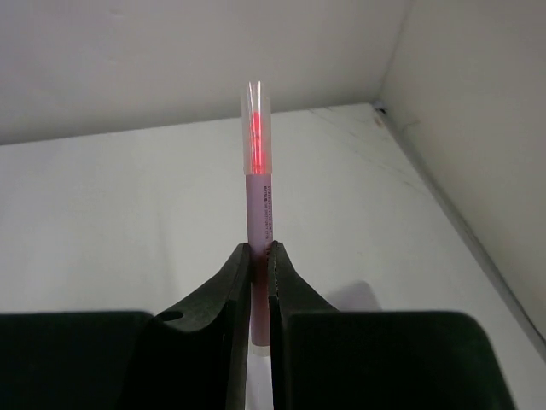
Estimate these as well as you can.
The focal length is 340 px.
[INFO] depth to the spot at pixel (483, 188) (inches): 18.6
[INFO] the spot at pixel (475, 262) vs the spot at pixel (282, 257) closest: spot at pixel (282, 257)
[INFO] 3D dist the spot at pixel (196, 165) to the spot at pixel (282, 257) (inches): 16.7
[INFO] the spot at pixel (196, 165) camera distance (inches): 20.5
[INFO] camera range to the spot at pixel (53, 213) (inches): 17.7
[INFO] distance camera to the spot at pixel (230, 158) (inches): 21.1
[INFO] direct distance the spot at pixel (230, 158)–the spot at pixel (475, 262) (inches): 15.3
